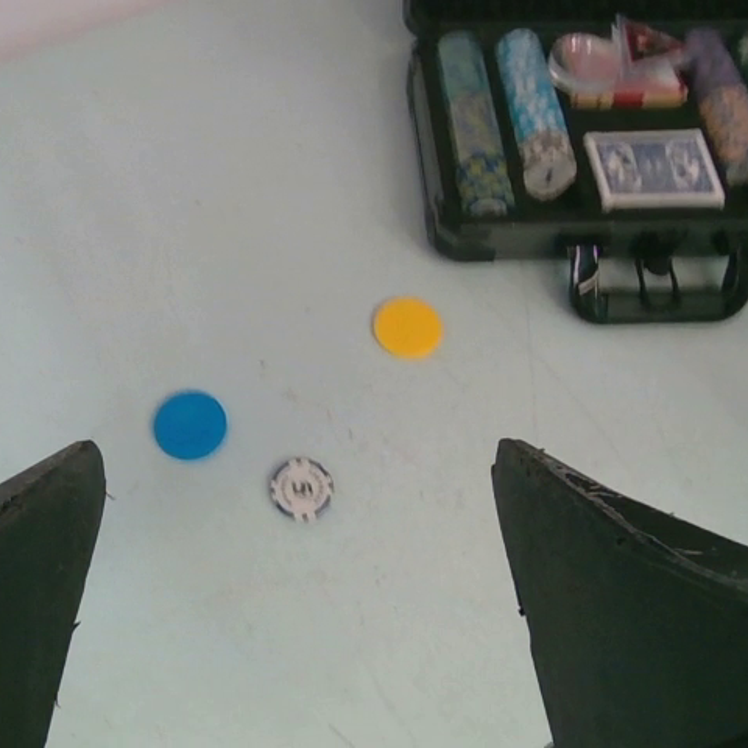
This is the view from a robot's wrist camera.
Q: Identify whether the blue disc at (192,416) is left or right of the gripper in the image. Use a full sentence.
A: The blue disc at (192,416) is positioned to the gripper's left.
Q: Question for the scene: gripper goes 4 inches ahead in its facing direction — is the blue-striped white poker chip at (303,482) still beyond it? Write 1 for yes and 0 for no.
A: 1
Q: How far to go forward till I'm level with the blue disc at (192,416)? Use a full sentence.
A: The axial distance from the jaws to the blue disc at (192,416) is 19.2 centimetres.
